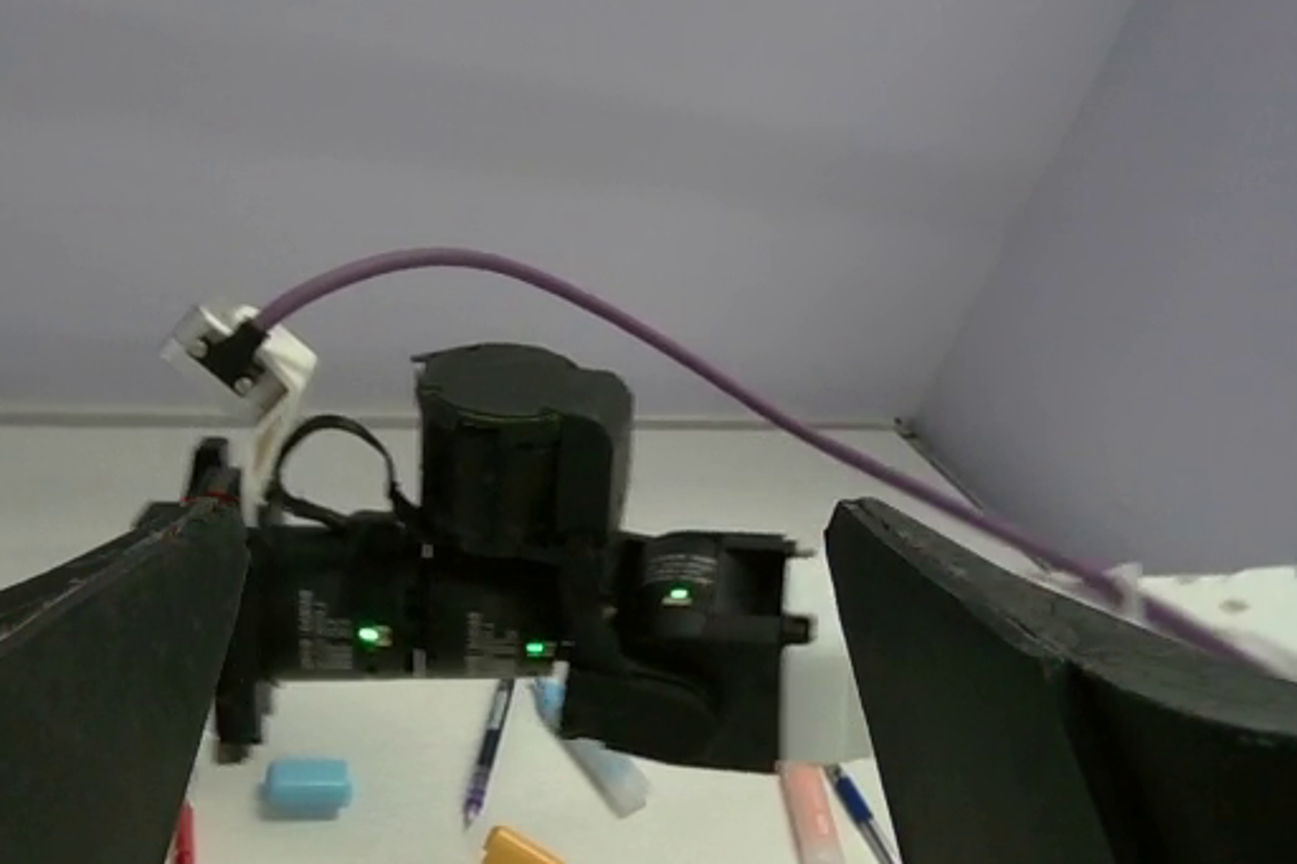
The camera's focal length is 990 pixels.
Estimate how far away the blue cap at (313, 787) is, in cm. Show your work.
True size ≈ 4.3 cm
Opposite edges: (264, 787), (350, 787)
Size in the image = 350 - 264 = 86 px
Distance from the camera = focal length × true size / size in the image = 990 × 4.3 / 86 = 49.5 cm
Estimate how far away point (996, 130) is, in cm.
94.1
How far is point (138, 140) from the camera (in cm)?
66.2
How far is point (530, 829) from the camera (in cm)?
53.5
